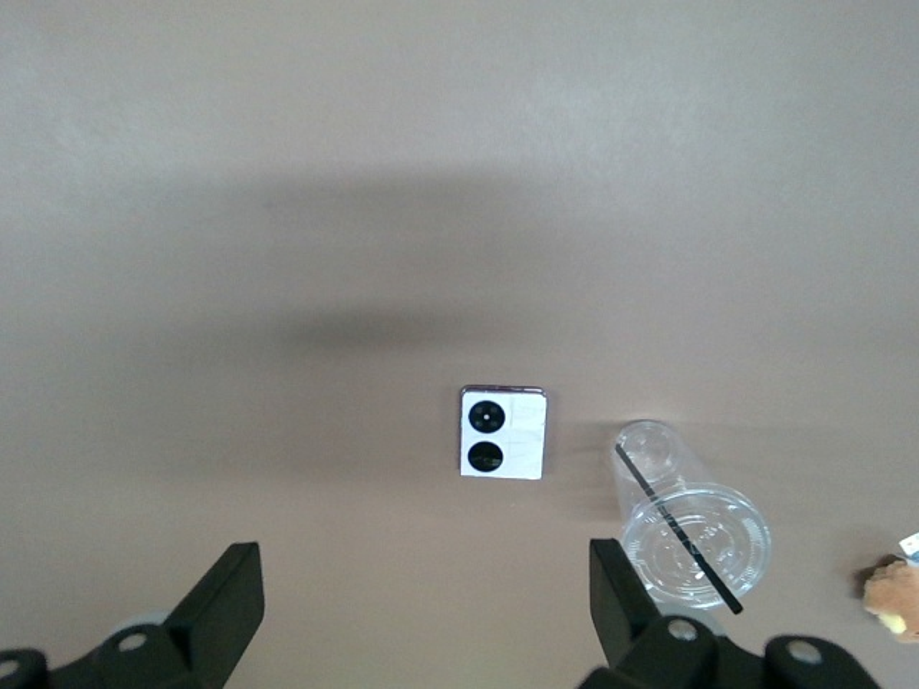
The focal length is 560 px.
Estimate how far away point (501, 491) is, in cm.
52.9
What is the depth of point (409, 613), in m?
0.583
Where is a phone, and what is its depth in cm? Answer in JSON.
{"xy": [503, 416], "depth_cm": 49.0}
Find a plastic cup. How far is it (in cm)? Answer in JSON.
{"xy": [720, 520], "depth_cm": 37.2}
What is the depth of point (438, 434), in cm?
51.5
